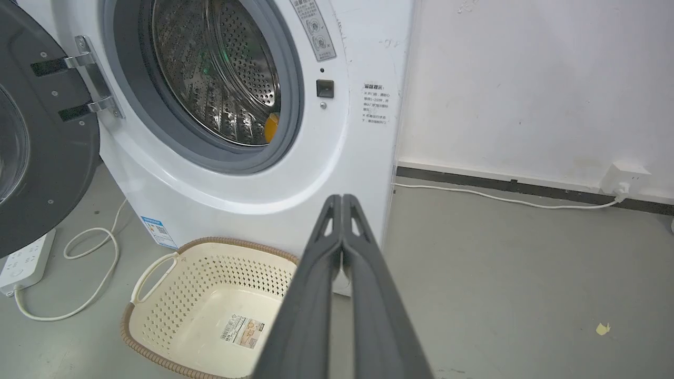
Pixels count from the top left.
In this image, the depth of the spot at pixel 142,177 is roughly 54 cm.
The depth of the spot at pixel 128,14 is 38 cm.
The spot at pixel 425,295 is more remote from the camera than the spot at pixel 428,346 by 9 cm.
